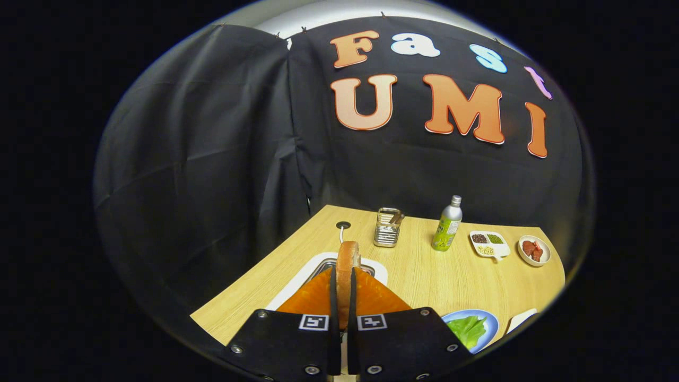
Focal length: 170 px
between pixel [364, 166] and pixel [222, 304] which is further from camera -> Pixel [364, 166]
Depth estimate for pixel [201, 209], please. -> 19.6 in
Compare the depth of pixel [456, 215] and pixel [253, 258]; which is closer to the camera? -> Pixel [456, 215]
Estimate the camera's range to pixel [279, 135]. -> 31.9 in
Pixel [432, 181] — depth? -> 27.9 in
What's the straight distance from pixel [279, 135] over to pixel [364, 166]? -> 18.9 in
